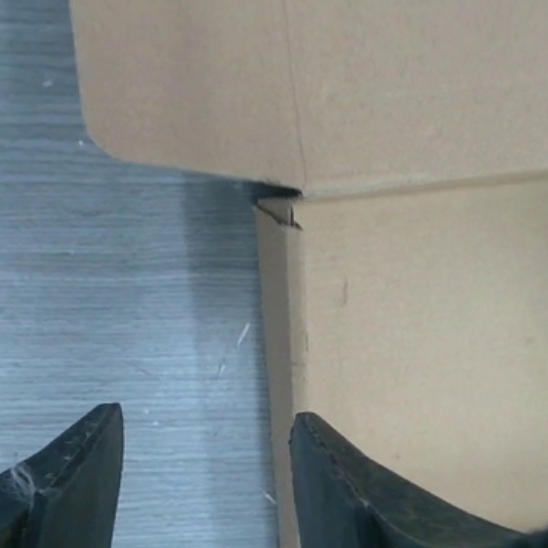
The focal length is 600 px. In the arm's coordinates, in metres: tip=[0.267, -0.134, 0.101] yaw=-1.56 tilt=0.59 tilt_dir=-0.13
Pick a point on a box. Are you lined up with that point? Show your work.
Box: at (477, 267)
Where the gripper would land: (182, 321)
Gap right in the image ≈ 0.117 m
Gap up in the image ≈ 0.021 m
Image right, in the arm's axes = (cos(yaw), sin(yaw)) = (cos(-1.56), sin(-1.56)) = (0.011, -1.000)
Image up, in the arm's axes = (-sin(yaw), cos(yaw)) = (1.000, 0.011)
Move = gap right * image right + gap up * image up = 0.117 * (0.011, -1.000) + 0.021 * (1.000, 0.011) = (0.022, -0.117) m
New position = tip + move = (0.267, -0.134) + (0.022, -0.117) = (0.289, -0.251) m
Length of the move = sqrt(0.022^2 + (-0.117)^2) = 0.119 m
Lined up (within 0.02 m)? 0.119 >= 0.02, so no
